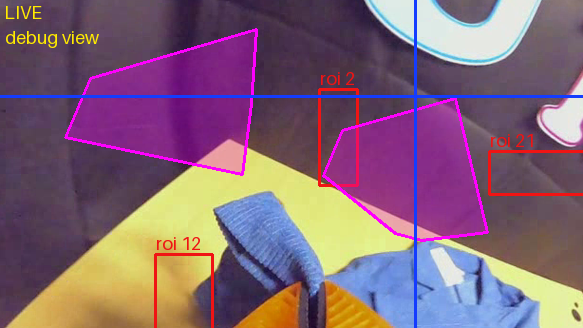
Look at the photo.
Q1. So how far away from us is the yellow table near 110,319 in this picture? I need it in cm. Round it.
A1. About 22 cm.

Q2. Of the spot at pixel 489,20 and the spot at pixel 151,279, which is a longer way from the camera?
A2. The spot at pixel 489,20.

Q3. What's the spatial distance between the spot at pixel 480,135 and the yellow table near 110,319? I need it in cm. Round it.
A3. About 59 cm.

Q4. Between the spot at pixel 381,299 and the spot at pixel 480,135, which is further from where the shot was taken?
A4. The spot at pixel 480,135.

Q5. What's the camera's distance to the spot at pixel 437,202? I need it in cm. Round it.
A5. About 54 cm.

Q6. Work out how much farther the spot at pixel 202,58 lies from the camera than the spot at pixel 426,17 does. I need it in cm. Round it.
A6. About 14 cm.

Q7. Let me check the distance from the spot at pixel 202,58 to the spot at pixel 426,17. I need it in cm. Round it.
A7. About 39 cm.

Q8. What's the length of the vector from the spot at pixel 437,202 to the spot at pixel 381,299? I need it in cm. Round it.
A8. About 28 cm.

